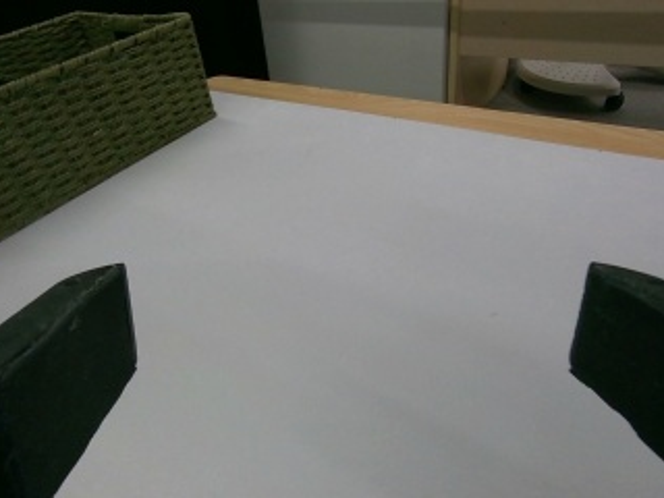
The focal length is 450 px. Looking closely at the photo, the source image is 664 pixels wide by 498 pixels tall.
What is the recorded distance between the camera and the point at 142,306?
0.32 meters

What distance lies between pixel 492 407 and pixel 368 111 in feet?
1.39

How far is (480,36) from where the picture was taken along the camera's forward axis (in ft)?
4.60

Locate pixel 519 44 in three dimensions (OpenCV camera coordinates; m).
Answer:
(0.554, -0.606, 1.356)

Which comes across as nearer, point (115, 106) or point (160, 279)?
point (160, 279)

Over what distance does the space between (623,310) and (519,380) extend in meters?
0.17

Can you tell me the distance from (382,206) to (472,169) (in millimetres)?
92

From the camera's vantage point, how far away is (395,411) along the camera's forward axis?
0.24 m

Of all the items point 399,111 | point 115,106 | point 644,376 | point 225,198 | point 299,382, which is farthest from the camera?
point 399,111

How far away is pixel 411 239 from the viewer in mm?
340

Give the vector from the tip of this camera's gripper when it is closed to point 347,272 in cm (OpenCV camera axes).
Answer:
(0.7, 1.0, 20.8)

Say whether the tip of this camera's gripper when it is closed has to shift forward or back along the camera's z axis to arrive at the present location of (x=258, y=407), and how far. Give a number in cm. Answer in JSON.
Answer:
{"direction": "forward", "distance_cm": 13.3}

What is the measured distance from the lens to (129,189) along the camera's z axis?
0.45 meters

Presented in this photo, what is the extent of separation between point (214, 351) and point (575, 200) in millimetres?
287

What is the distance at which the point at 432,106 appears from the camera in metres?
0.56

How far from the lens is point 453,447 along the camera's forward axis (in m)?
0.22

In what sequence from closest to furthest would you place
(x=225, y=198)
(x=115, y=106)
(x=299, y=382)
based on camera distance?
(x=299, y=382) → (x=225, y=198) → (x=115, y=106)

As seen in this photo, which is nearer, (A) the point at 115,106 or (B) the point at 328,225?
(B) the point at 328,225

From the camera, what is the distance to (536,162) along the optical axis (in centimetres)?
39.8

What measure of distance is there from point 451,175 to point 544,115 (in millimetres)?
1553

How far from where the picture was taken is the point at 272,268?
334 millimetres

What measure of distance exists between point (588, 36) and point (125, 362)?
150.3 cm

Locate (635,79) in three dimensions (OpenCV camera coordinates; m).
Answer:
(1.202, -0.671, 1.834)

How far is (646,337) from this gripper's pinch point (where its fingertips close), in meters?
0.06

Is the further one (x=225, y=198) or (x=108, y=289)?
(x=225, y=198)

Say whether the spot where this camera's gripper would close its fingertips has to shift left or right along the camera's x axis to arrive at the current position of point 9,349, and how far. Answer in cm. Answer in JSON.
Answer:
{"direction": "left", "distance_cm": 4.8}

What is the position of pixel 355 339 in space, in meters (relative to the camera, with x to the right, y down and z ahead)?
(0.014, 0.055, 0.275)
